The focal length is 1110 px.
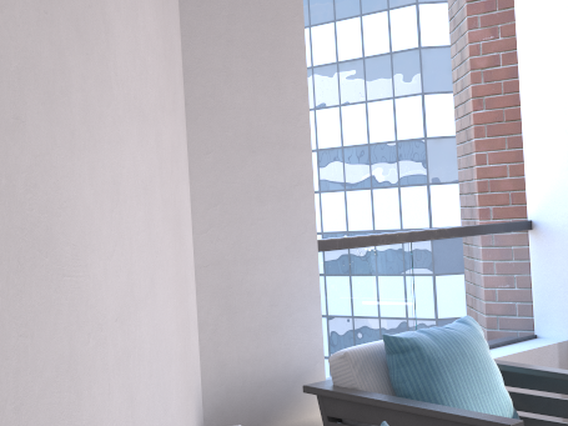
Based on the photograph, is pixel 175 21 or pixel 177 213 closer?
pixel 177 213

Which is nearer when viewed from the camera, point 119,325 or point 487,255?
point 119,325

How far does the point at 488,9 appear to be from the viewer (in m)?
5.74

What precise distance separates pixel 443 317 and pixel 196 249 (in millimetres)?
1848

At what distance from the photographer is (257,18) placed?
384 cm

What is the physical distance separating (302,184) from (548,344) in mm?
2016

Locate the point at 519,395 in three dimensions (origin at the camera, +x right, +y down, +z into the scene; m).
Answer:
(0.85, 0.66, 3.98)

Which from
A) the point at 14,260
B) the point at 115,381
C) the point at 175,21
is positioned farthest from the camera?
the point at 175,21

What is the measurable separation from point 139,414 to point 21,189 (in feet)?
3.09

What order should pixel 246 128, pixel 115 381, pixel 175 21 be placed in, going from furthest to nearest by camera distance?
pixel 246 128, pixel 175 21, pixel 115 381

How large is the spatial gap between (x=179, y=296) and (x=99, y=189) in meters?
1.26

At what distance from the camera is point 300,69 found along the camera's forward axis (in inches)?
157

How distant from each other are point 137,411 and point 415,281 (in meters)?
2.99

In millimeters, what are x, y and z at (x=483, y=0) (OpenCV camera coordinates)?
(1047, -1112, 5762)

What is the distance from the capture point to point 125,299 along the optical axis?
202 centimetres

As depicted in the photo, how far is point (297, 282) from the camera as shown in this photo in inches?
155

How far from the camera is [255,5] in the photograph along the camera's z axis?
383cm

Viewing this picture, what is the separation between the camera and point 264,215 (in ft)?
12.5

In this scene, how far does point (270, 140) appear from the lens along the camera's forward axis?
152 inches

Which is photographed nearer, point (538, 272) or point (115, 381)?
point (115, 381)

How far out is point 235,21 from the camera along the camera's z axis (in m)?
3.76

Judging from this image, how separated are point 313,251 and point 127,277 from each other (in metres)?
1.97

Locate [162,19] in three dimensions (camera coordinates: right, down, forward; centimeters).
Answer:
(-33, -53, 303)
